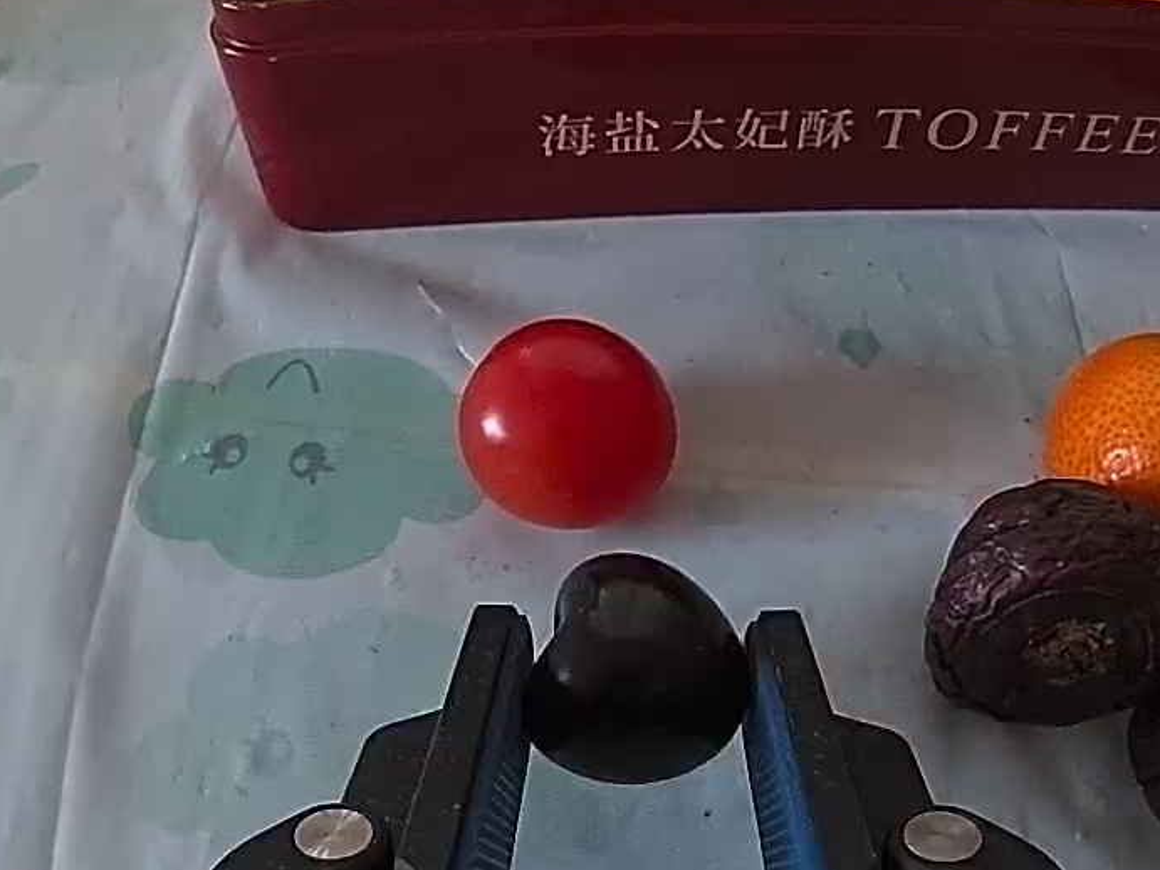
**Question:** Suppose two grippers wait at opposite side edges of the image. Which one, left or right, has the shorter reach to the red toffee tin at column 798, row 110?
**Answer:** right

**Question:** Should a planner that only sees the left half of the picture be able to grasp the red toffee tin at column 798, row 110?
**Answer:** no

